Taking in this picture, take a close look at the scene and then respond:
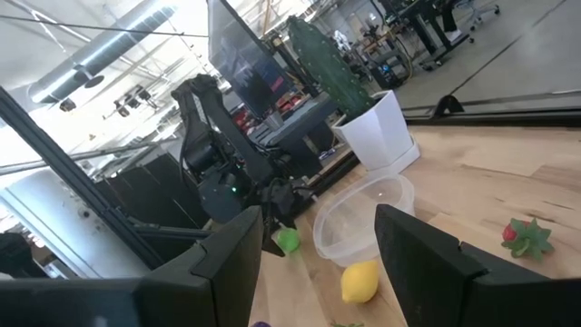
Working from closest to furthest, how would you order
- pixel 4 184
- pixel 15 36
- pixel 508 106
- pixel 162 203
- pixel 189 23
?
pixel 508 106 < pixel 15 36 < pixel 4 184 < pixel 189 23 < pixel 162 203

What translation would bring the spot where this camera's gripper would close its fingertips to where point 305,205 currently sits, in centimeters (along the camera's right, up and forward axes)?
(2.4, -8.7, 65.9)

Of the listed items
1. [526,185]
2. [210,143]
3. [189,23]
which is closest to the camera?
[526,185]

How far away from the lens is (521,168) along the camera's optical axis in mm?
375

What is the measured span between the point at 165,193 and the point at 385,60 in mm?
4444

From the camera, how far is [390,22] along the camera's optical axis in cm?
477.0

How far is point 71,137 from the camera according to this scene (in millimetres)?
4377

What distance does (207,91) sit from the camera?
2.238ft

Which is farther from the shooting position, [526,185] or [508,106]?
[508,106]

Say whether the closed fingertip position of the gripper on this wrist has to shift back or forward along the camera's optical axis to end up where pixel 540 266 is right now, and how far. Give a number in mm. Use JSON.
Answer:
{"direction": "forward", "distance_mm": 152}

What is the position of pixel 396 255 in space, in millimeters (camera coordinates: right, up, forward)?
(32, -28, 89)

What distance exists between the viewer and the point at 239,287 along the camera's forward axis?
0.077 meters

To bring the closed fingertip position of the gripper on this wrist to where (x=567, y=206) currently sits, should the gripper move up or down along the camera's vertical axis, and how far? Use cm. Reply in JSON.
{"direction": "down", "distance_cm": 2.3}

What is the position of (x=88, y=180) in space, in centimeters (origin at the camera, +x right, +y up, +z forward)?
(-49.8, -3.7, 71.1)

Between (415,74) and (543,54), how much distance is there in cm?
241.9

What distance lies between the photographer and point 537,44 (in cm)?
290.0

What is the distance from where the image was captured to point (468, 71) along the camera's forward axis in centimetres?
353.5

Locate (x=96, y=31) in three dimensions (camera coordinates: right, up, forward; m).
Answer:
(-2.460, 1.680, 3.653)

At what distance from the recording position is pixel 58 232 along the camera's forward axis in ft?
11.859

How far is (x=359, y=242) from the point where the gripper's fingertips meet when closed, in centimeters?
31.6

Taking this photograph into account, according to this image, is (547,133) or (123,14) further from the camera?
(123,14)

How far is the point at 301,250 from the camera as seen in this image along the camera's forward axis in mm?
586

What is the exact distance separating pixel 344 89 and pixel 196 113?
0.295 m

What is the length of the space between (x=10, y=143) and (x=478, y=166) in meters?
4.752

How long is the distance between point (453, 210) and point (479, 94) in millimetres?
3054

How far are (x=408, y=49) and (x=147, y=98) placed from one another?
4432 mm
